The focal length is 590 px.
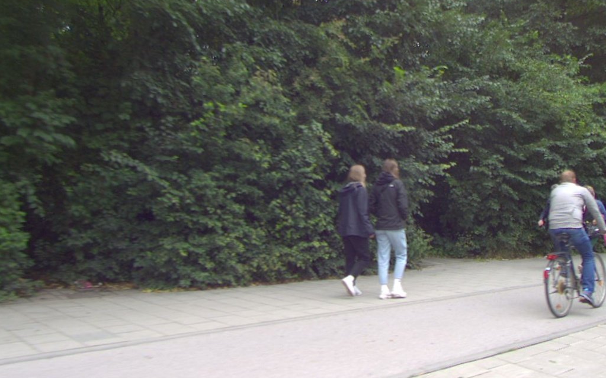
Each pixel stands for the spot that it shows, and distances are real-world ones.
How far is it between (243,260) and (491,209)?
6.96 metres

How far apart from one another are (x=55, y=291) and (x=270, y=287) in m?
2.89

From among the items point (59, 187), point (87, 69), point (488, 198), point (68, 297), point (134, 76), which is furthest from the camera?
point (488, 198)

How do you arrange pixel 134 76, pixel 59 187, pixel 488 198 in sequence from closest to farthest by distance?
1. pixel 134 76
2. pixel 59 187
3. pixel 488 198

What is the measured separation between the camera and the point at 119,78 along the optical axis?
8.52m

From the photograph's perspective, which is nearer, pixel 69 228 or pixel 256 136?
pixel 69 228

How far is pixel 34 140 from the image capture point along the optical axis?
729 centimetres

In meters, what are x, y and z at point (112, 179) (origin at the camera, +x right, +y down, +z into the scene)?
(-2.64, -0.13, 8.18)

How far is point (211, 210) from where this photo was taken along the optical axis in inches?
321

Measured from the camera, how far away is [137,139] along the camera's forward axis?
893cm

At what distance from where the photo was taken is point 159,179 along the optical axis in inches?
308

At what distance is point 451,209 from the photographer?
13864 millimetres

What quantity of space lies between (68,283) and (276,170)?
344 cm

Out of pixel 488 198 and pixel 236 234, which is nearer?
pixel 236 234

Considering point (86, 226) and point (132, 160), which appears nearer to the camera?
point (132, 160)

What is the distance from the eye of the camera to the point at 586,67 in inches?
696

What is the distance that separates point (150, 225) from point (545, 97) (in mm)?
9957

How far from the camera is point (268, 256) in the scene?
28.8 ft

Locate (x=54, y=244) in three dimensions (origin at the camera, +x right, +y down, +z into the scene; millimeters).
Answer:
(-3552, 773, 8400)

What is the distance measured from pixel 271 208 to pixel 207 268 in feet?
4.27

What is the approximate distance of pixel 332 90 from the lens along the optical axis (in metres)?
9.78

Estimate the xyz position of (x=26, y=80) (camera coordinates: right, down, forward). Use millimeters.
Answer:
(-3702, -1391, 7943)

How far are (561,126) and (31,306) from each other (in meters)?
12.1
